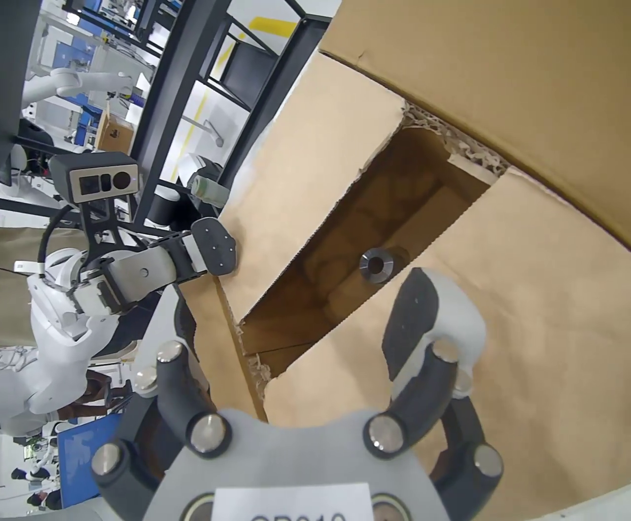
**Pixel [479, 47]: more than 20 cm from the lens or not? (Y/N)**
N

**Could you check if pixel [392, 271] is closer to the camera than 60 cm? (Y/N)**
Y

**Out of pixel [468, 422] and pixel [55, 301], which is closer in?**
pixel [468, 422]

